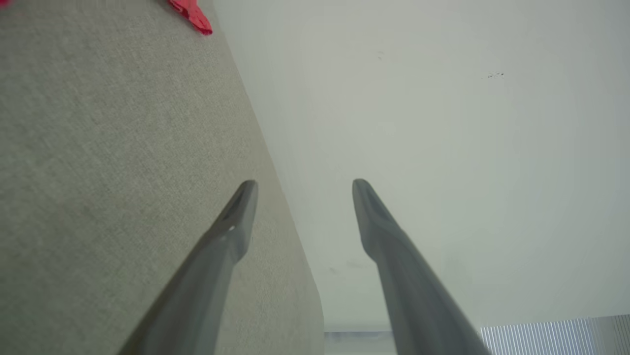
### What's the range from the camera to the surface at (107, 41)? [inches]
Roughly 6.1 inches from the viewpoint.

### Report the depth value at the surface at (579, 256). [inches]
I'd estimate 31.7 inches.

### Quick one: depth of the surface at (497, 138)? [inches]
That's 23.7 inches.

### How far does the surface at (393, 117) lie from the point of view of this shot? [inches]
Its depth is about 23.5 inches.

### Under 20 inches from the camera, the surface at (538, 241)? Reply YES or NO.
NO

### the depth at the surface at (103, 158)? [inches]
Somewhere near 5.6 inches.

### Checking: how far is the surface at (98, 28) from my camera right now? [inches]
Its depth is about 5.9 inches.

